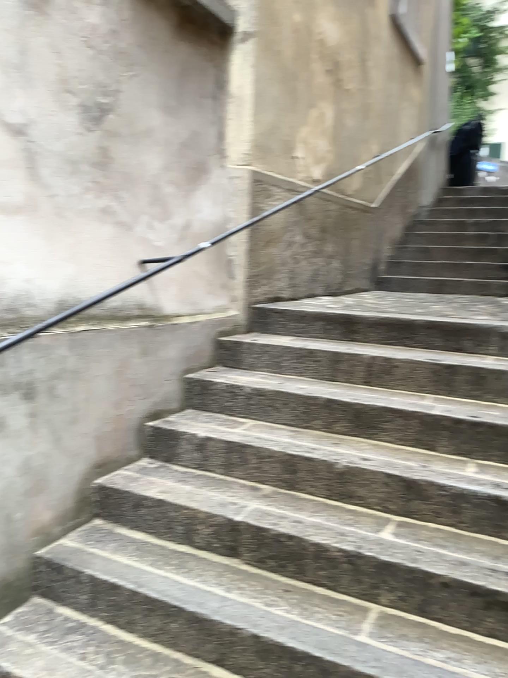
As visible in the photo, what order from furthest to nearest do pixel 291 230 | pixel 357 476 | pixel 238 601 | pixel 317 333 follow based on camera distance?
pixel 291 230 > pixel 317 333 > pixel 357 476 > pixel 238 601

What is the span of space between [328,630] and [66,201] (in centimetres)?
178

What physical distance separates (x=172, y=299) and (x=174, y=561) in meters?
1.27

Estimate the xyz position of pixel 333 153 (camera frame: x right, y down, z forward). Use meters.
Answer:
(0.64, -1.41, 4.47)

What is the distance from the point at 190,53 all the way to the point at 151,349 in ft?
5.22

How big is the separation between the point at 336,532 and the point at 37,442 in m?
1.10

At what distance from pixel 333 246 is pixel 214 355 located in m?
1.95

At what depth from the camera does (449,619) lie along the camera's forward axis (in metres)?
1.64

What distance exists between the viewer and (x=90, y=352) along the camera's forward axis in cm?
225

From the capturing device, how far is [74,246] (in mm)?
2252

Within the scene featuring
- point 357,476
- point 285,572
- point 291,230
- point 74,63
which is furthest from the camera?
point 291,230

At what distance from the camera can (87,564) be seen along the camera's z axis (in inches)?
75.3

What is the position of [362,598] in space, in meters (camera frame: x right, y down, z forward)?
(0.34, 0.83, 1.74)

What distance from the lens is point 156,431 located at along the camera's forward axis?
8.06 feet

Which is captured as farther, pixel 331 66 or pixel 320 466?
pixel 331 66

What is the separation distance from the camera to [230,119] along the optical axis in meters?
3.08

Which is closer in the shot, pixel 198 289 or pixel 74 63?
pixel 74 63

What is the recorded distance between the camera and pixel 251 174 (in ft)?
10.8

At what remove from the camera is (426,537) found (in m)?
1.85

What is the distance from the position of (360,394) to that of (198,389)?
765 mm

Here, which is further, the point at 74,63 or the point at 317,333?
the point at 317,333

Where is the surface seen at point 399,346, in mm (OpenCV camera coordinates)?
(710, 74, 2721)

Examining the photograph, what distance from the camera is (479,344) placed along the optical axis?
2.69 metres
